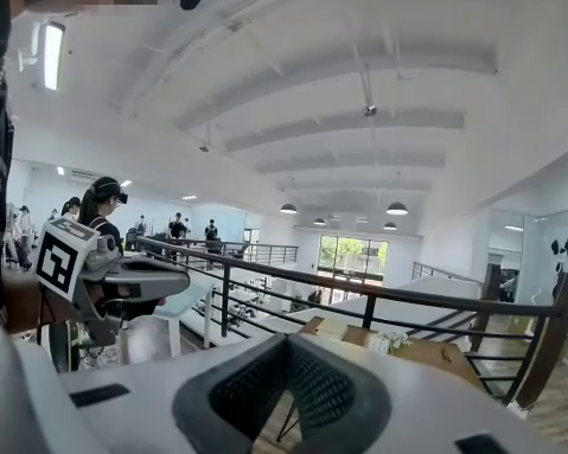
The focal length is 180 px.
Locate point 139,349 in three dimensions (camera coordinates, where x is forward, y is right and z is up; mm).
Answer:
(1323, -1523, -1223)

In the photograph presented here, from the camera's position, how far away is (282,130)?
3.89m

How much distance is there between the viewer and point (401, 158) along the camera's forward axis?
395.2cm

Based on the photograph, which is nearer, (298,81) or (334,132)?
(298,81)

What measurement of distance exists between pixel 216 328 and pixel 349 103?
4.01 meters

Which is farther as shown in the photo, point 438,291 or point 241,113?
point 241,113

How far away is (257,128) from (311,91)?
66.65 inches

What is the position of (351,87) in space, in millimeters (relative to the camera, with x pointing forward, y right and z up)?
(2358, 1031, 2232)

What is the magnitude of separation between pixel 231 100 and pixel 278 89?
0.92 meters

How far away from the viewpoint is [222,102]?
285.7 cm

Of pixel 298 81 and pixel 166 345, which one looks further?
pixel 298 81

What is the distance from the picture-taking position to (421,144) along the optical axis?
3.25 m

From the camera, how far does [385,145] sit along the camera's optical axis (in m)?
3.71

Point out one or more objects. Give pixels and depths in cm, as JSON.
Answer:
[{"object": "table", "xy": [434, 352], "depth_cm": 65.0}]

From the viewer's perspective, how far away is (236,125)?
3.81m

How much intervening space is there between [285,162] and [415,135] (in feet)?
11.80

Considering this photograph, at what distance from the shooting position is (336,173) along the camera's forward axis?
5568mm

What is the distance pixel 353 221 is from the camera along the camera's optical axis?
20.302 feet
